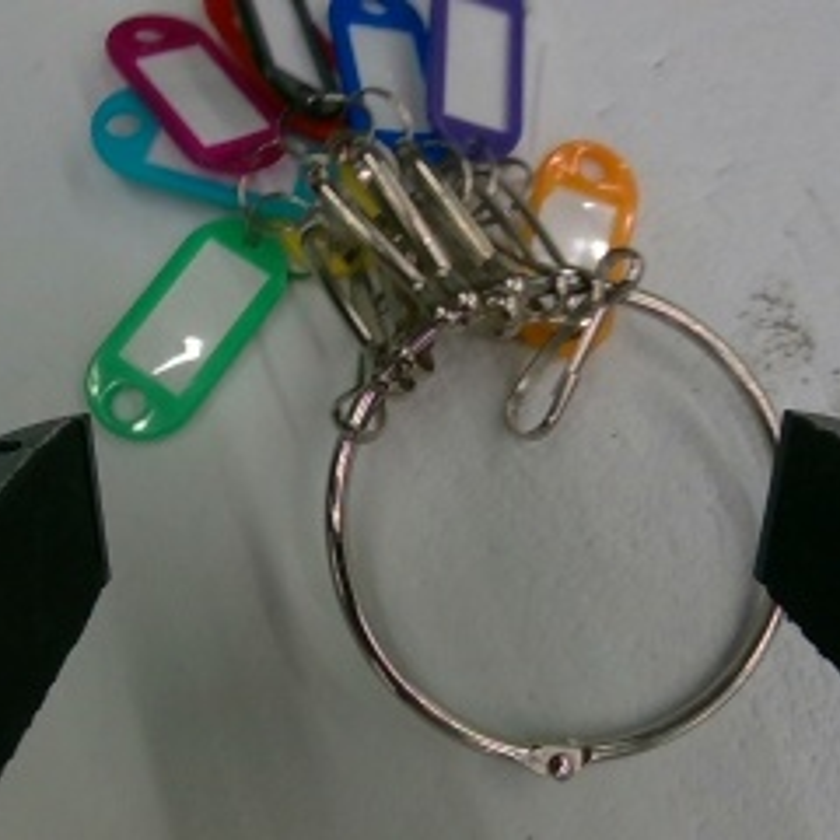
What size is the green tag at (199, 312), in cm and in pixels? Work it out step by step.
Physical size: about 4.8 cm
Edges: (107, 430), (261, 235)
Size in pixels = sqrt((261 - 107)^2 + (430 - 235)^2) = 248 px
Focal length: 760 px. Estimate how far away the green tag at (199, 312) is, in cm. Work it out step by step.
Depth = focal length * physical size / size in pixels = 760 * 4.8 / 248 = 14.7 cm
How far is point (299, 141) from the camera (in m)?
0.142
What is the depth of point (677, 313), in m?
0.150
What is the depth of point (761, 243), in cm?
16.0
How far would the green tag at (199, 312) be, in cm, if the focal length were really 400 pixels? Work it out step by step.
Depth = focal length * physical size / size in pixels = 400 * 4.8 / 248 = 7.7 cm
